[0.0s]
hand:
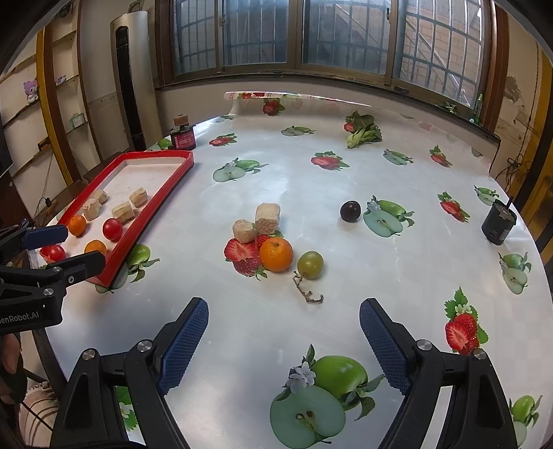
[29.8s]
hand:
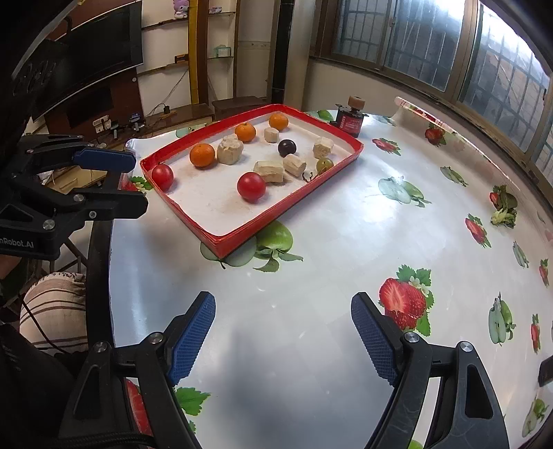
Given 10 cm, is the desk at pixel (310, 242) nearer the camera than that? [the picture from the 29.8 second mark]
no
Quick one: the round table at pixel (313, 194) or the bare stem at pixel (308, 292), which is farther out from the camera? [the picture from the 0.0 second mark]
the round table
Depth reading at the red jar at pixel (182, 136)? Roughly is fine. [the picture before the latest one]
That's 45 cm.
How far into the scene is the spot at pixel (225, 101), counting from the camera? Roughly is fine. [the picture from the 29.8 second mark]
137 cm, roughly.
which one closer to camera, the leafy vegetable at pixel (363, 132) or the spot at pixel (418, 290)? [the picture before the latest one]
That would be the spot at pixel (418, 290).
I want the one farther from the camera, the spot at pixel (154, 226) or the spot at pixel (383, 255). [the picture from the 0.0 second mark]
The spot at pixel (154, 226) is farther.
